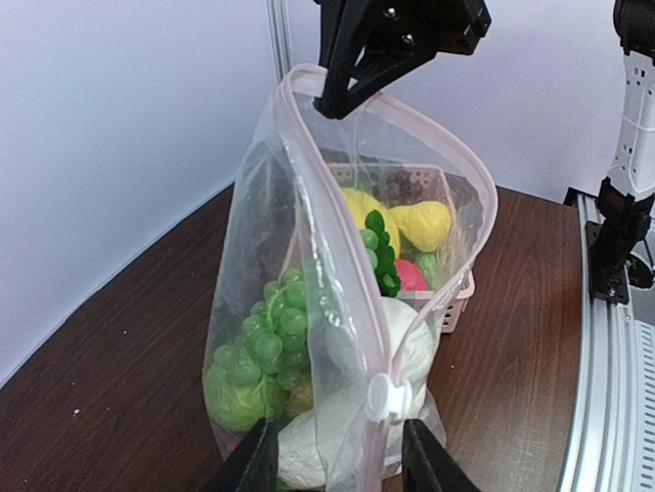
the point at (515, 283) camera range = 443 millimeters
the point at (93, 88) depth = 413 millimeters
lens-to-point at (611, 416) distance = 274 millimeters
distance from camera to the point at (423, 231) = 422 millimeters
straight-line distance the point at (423, 231) to the point at (515, 283) = 162 millimeters
3D distance between the point at (441, 235) and the point at (503, 421) = 234 millimeters
the point at (456, 388) depth (from camera) = 338 millimeters
the point at (441, 235) camera distance = 419 millimeters
